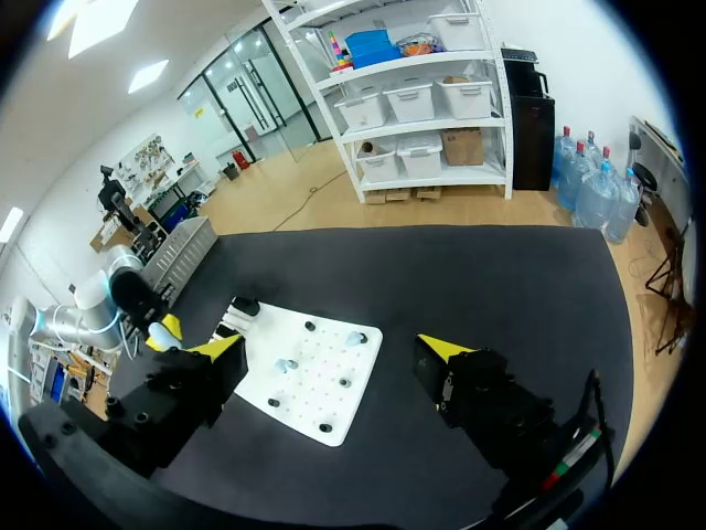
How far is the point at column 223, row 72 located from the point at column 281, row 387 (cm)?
Best guess: 450.9 centimetres.
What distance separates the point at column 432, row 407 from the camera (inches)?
7.7 inches from the camera.
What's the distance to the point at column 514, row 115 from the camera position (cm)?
It's 90.7 centimetres away.
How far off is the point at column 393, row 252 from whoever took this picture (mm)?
363 millimetres or so.
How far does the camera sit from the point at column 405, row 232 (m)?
Roughly 0.382 metres.
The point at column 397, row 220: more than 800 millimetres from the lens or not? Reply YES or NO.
YES
